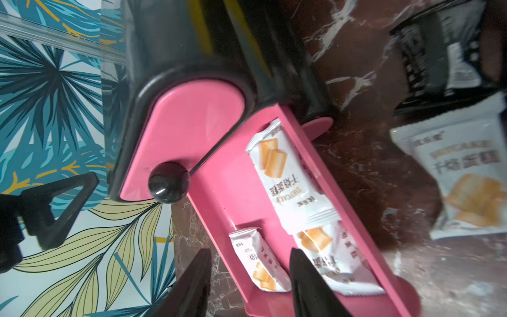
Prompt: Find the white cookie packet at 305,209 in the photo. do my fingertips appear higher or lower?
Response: lower

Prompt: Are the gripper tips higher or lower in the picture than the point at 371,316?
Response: higher

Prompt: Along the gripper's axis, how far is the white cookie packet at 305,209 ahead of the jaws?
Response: 47 millimeters

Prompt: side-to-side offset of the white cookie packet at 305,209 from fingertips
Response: right by 44 millimeters

